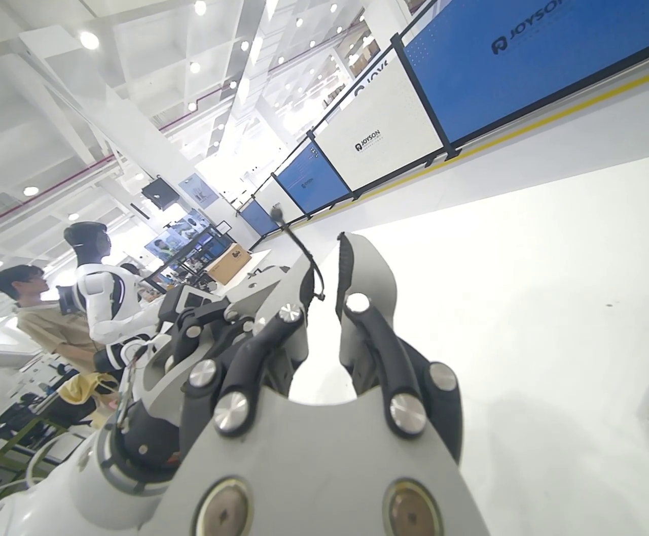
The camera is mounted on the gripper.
<question>Looking at this photo, what's the depth of pixel column 430, row 125?</question>
<answer>around 2.03 m</answer>
<question>Looking at this photo, what's the depth of pixel column 304, row 63?</question>
<answer>around 5.05 m</answer>
<question>Looking at this photo, what's the depth of pixel column 125, row 41?</question>
<answer>around 3.08 m</answer>
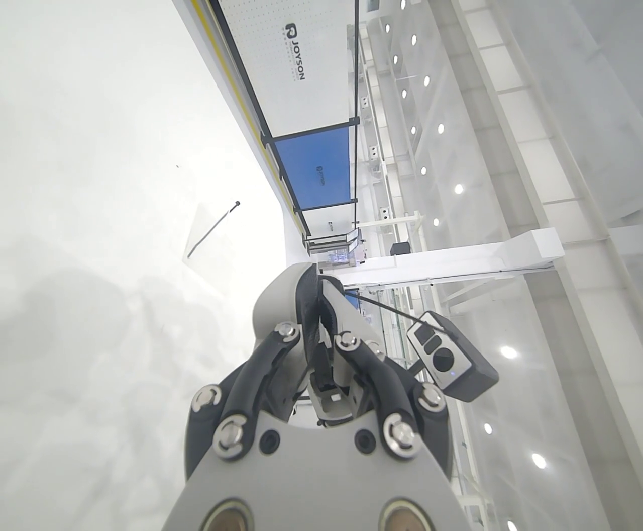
<question>Looking at this photo, what's the depth of pixel column 563, row 418?</question>
<answer>around 2.81 m</answer>
<question>Looking at this photo, what's the depth of pixel column 481, row 91?</question>
<answer>around 3.61 m</answer>
<question>Looking at this photo, what's the depth of pixel column 498, row 334?</question>
<answer>around 3.64 m</answer>
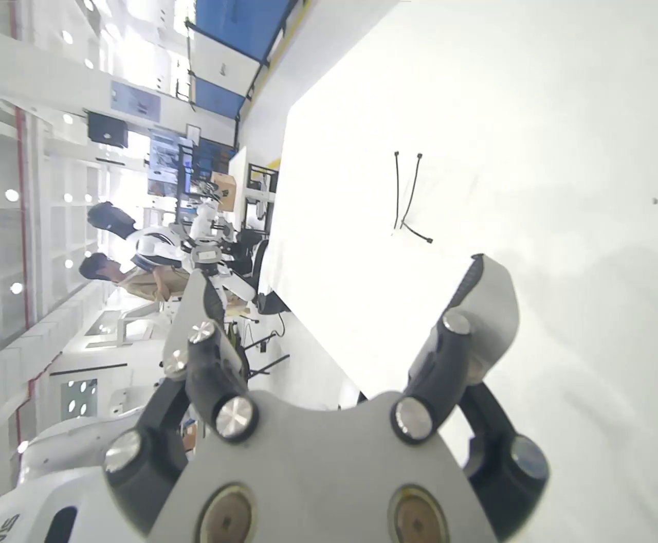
<question>Looking at this photo, what's the depth of pixel column 90, row 305?</question>
<answer>around 4.11 m</answer>
<question>Looking at this photo, what's the depth of pixel column 81, row 395?</question>
<answer>around 3.58 m</answer>
<question>Looking at this photo, what's the depth of pixel column 123, row 363?</question>
<answer>around 3.84 m</answer>
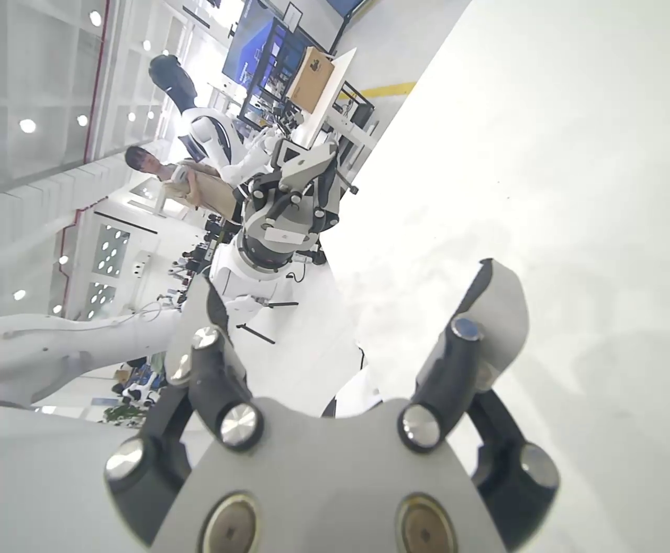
<question>Looking at this photo, what's the depth of pixel column 400, row 196?</question>
<answer>around 0.41 m</answer>
<question>Looking at this photo, what's the depth of pixel column 616, row 465?</question>
<answer>around 0.14 m</answer>
<question>Looking at this photo, what's the depth of pixel column 202, row 364?</question>
<answer>around 0.07 m</answer>
